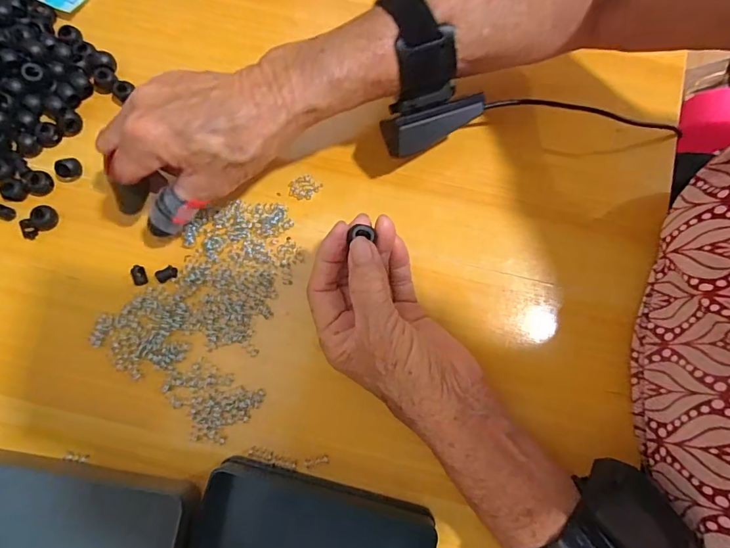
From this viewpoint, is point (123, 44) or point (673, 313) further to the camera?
point (123, 44)

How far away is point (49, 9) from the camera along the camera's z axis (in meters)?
0.378

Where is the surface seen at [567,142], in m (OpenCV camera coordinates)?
(0.160, -0.103, 0.356)

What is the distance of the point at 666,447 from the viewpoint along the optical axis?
273mm

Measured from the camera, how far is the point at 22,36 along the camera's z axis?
35.1 cm

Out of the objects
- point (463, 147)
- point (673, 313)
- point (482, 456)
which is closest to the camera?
point (482, 456)

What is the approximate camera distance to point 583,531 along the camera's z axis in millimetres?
243

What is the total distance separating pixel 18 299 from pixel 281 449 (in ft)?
0.741

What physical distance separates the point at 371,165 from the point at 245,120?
0.120 meters

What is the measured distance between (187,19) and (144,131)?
0.192 metres

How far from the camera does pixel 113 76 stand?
0.363 metres

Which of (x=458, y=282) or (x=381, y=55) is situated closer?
(x=381, y=55)

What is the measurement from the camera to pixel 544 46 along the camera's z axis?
0.912 feet

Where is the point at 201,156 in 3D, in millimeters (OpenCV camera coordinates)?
(-95, -69, 262)

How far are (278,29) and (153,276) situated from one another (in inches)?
9.00

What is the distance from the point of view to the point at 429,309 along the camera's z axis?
33.2 centimetres

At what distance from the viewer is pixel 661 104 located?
36.4cm

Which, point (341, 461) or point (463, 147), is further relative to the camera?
point (463, 147)

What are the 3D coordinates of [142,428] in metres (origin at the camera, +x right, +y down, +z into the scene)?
(-0.156, 0.109, 0.317)

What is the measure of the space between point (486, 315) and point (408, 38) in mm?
192

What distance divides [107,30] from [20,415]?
31.2cm

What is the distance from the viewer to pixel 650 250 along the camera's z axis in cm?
33.7

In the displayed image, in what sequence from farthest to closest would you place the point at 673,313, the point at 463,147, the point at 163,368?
1. the point at 463,147
2. the point at 163,368
3. the point at 673,313
